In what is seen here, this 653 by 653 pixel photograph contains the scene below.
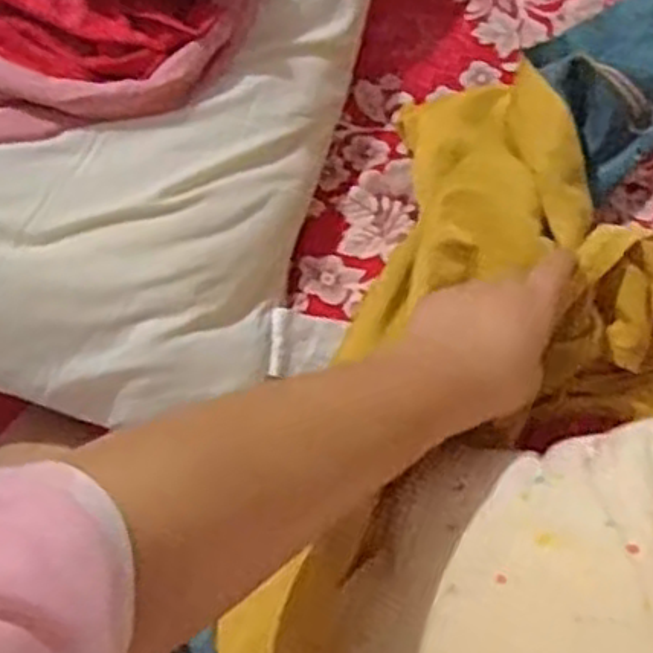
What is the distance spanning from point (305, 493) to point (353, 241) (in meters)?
0.34

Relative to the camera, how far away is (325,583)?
1.727ft

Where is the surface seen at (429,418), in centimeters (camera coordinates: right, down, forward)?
(5.0, 4.3, 48.6)

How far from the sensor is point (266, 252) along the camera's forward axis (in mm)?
676

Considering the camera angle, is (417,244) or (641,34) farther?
(641,34)

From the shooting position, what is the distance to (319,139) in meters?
0.70

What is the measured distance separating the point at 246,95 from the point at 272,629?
0.36m

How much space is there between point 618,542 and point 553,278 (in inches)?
6.36

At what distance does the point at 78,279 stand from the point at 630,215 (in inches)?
16.38

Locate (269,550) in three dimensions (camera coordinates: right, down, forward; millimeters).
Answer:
(-25, 93, 426)

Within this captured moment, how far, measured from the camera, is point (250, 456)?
1.315 ft

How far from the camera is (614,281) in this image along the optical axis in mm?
637

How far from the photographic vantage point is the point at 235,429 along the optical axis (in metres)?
0.40

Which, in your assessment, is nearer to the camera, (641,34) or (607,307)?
(607,307)

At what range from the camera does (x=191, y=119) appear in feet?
2.15

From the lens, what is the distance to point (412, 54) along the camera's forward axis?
2.646 ft

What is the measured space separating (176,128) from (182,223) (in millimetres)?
68

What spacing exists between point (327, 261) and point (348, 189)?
0.07 metres

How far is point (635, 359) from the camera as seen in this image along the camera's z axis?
643 millimetres

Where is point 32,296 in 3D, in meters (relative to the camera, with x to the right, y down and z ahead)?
(-0.194, -0.021, 0.629)
